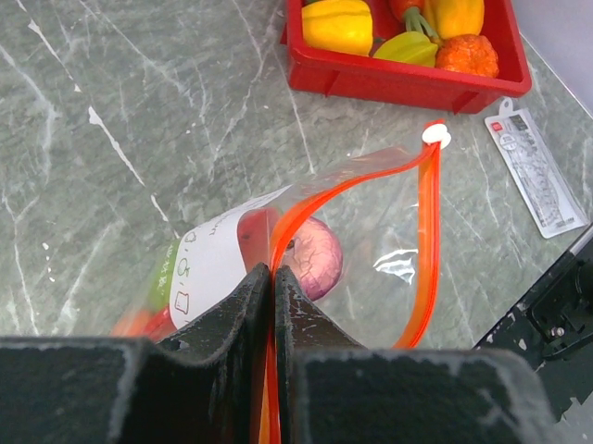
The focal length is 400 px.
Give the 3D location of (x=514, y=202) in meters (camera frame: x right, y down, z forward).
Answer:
(0.275, -0.025, 0.508)

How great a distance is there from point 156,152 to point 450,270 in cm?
34.3

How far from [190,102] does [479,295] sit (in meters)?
0.39

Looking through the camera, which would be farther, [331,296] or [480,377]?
[331,296]

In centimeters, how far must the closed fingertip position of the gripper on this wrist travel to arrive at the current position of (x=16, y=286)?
29.3

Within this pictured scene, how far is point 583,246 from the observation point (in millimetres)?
513

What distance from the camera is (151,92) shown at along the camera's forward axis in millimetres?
419

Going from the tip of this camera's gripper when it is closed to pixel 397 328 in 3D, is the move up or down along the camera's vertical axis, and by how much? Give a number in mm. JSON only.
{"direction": "down", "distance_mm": 92}

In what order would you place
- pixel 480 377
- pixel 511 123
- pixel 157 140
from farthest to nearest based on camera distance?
1. pixel 511 123
2. pixel 157 140
3. pixel 480 377

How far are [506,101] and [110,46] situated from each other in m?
0.51

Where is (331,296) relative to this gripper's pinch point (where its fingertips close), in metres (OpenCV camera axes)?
(0.044, 0.057, 0.255)

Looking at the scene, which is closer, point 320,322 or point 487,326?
point 320,322

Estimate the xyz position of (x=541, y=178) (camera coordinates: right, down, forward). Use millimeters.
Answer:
(323, -58, 530)

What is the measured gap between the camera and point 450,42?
0.49 metres

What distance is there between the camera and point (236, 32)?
472 millimetres

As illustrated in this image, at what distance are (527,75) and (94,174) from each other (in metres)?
0.49

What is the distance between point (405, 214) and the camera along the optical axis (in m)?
0.46

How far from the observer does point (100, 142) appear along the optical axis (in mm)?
388

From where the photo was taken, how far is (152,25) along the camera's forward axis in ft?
1.46

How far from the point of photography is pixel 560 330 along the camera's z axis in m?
0.45

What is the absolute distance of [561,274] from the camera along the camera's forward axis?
485mm

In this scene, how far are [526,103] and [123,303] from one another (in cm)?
58.2

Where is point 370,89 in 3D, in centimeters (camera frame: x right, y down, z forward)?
(8.5, -15.4, 46.5)

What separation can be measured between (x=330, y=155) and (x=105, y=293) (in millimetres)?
271

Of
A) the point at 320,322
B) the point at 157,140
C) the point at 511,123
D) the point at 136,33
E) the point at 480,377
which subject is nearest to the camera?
the point at 480,377

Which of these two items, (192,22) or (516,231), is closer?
(192,22)

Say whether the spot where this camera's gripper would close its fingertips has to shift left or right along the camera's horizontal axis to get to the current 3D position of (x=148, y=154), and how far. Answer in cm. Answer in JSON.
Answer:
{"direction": "left", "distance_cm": 13.9}
